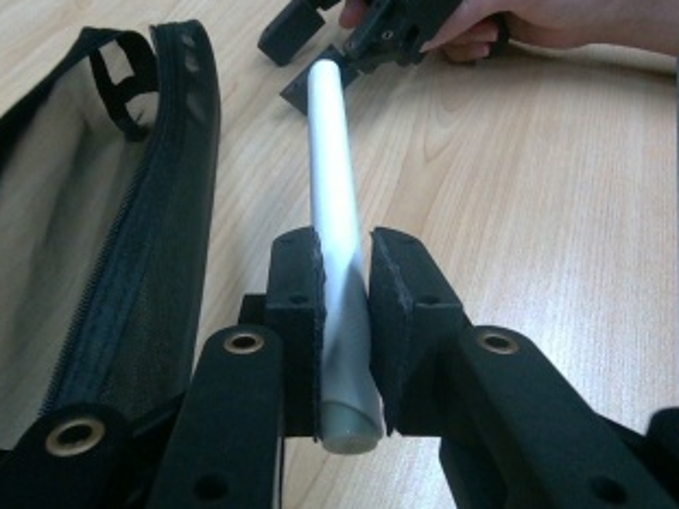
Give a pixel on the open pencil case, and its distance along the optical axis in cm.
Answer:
(70,243), 21.8 cm

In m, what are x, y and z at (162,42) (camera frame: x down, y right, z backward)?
(-0.088, -0.073, -0.190)

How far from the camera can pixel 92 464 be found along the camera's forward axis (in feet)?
0.168

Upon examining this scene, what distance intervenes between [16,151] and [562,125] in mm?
280

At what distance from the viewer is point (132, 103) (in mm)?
251

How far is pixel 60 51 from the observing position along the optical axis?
30.5cm

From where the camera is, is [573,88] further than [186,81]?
Yes

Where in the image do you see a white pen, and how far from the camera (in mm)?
(332,199), 133 mm

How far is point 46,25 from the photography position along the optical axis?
0.322 m

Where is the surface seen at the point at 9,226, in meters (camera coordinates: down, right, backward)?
(-0.011, -0.124, -0.167)

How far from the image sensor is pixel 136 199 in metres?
0.139

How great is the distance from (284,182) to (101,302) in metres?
0.141

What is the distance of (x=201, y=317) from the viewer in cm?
20.2

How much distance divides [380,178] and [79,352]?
0.177 metres

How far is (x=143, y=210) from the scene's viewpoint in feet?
0.455

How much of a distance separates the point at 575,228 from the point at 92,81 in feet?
0.820

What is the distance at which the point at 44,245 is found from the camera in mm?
206

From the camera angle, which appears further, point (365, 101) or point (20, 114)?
point (365, 101)

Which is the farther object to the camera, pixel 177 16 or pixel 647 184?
pixel 177 16
